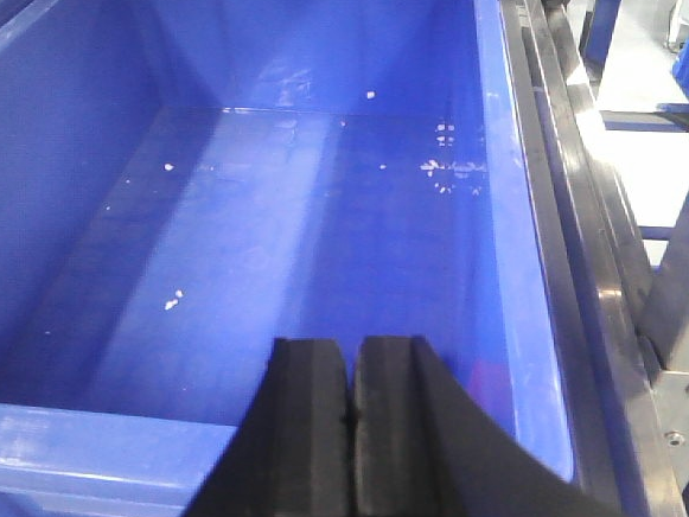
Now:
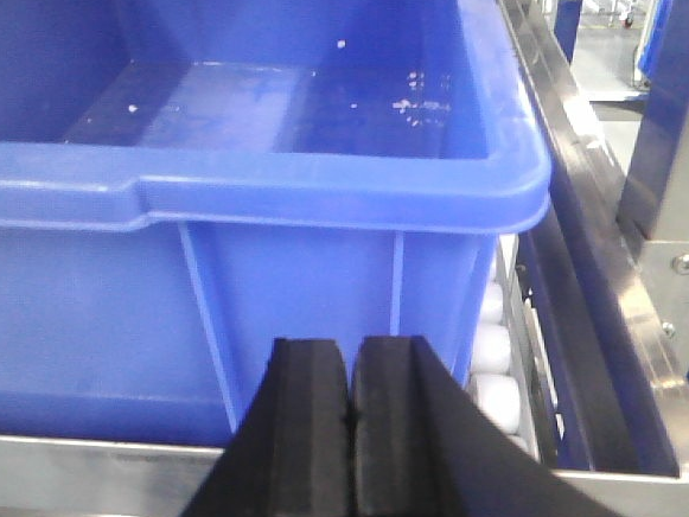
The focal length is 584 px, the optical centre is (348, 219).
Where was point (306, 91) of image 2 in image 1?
[335, 147]
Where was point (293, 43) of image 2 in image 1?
[323, 92]
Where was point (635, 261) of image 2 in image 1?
[650, 385]
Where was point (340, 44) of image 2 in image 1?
[370, 95]
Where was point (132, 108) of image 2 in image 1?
[168, 167]
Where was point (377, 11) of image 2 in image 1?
[407, 65]
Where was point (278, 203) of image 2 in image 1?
hidden
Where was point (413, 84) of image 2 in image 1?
[441, 139]
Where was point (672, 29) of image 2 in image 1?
out of view
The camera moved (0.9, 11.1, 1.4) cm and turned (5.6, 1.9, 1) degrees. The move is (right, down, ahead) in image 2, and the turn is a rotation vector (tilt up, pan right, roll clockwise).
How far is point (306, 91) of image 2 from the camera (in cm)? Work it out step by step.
Same point in image 1: (335, 147)
Lens distortion: small
Corrected for the turn = (335, 147) rotated by (-5.6, -1.9, -1) degrees = (315, 205)
Shift in y = 205 − 91 = 114 px
Pixels from centre = 205 − 219 = -14 px
Depth = (focal length × move down − pixels from centre × move ahead) ÷ shift = (584 × 11.1 − (-14) × 1.4) ÷ 114 = (6482.4 − (-19.6)) ÷ 114 = 6502 ÷ 114 = 57.0 cm
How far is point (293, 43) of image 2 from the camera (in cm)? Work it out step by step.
Same point in image 1: (323, 92)
Lens distortion: small
Corrected for the turn = (323, 92) rotated by (-5.6, -1.9, -1) degrees = (302, 151)
Shift in y = 151 − 43 = 108 px
Pixels from centre = 151 − 219 = -68 px
Depth = (focal length × move down − pixels from centre × move ahead) ÷ shift = (584 × 11.1 − (-68) × 1.4) ÷ 108 = (6482.4 − (-95.2)) ÷ 108 = 6577.6 ÷ 108 = 60.9 cm
